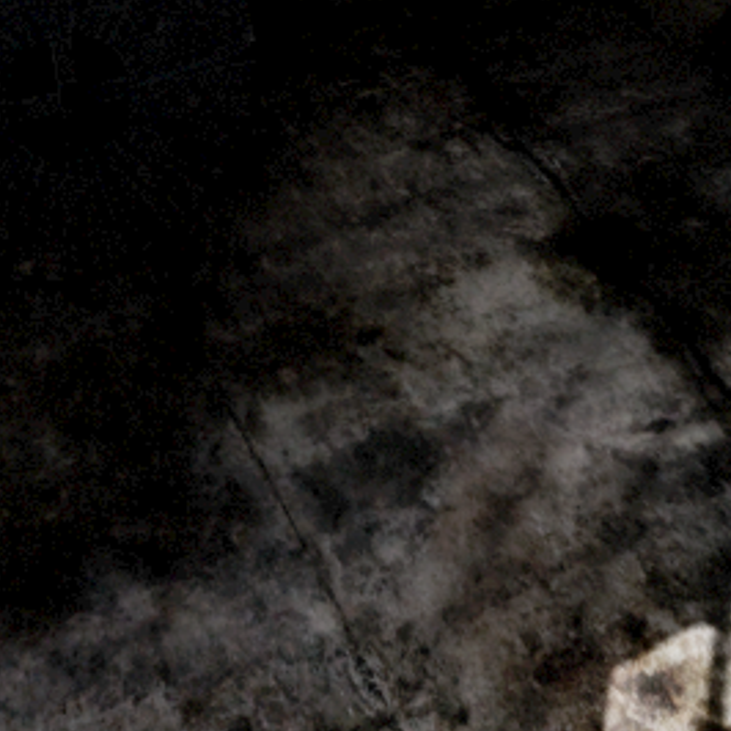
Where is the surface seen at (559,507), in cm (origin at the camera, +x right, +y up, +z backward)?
(100, -77, -505)

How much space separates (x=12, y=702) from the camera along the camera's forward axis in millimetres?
3754

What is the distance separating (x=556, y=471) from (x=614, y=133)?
290 centimetres

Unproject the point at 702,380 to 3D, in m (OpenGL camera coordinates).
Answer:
(1.96, -0.10, -5.77)

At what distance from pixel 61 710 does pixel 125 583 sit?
0.64 m

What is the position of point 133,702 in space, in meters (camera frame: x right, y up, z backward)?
(-1.08, -1.55, -3.90)

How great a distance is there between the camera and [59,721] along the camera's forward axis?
3772mm

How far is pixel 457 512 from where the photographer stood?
4861mm

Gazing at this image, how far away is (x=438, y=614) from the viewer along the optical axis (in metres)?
4.54

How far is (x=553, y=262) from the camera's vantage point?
5990mm

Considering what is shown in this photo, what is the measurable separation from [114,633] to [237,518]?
853mm

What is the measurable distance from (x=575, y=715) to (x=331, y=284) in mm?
2672

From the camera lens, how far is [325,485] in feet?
15.5

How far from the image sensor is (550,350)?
18.4 ft

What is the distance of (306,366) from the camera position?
5.09 meters

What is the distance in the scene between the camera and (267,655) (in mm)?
4187
